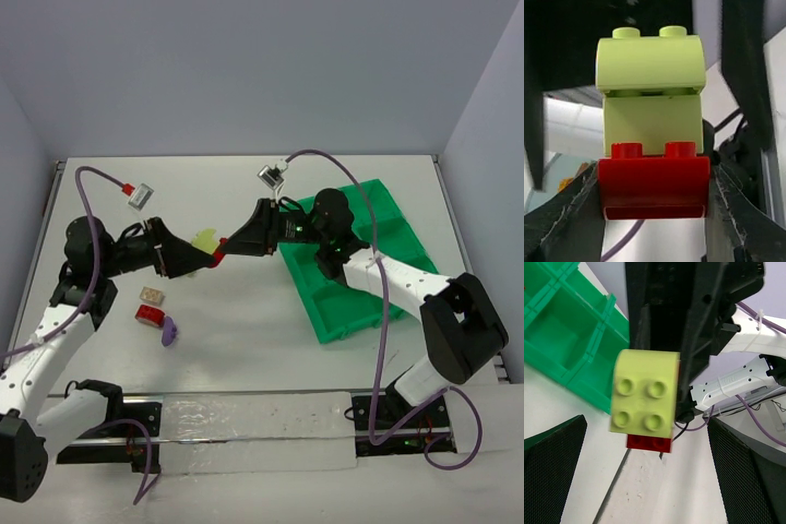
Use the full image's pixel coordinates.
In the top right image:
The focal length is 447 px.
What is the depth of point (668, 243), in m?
0.676
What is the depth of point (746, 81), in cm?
19.0
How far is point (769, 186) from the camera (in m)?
0.526
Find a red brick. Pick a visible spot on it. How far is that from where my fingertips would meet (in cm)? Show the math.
Where the fingertips would meet: at (656, 173), depth ≈ 14.9 cm
Red brick: at (652, 186), depth ≈ 12.7 cm
Ahead = object depth - fingertip depth = 12.7 - 14.9 = -2.2 cm
Right of the fingertips ≈ 0.0 cm
Down from the fingertips ≈ 0.1 cm
Straight-line distance = √(ahead² + right² + down²) = √((-2.2)² + 0.0² + 0.1²) = 2.2 cm
